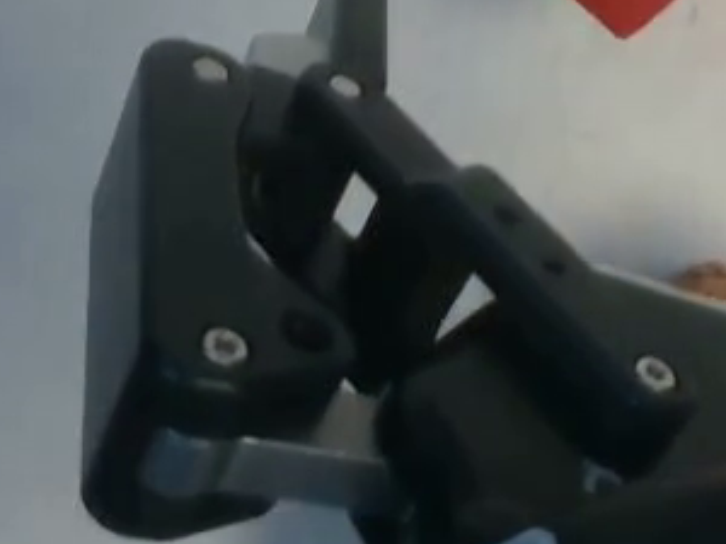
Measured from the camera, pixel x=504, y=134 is 39.1 cm away.
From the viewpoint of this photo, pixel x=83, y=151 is 38.7 cm away.
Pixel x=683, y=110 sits 38.9 cm from the camera.
